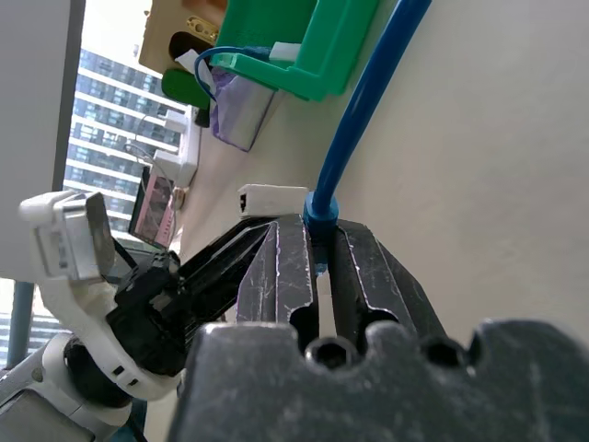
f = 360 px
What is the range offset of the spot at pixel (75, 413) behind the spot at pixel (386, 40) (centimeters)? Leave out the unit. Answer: 11.3
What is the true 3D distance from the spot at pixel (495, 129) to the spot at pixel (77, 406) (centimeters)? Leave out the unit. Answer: 23.1
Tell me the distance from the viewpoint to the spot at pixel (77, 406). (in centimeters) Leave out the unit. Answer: 18.1
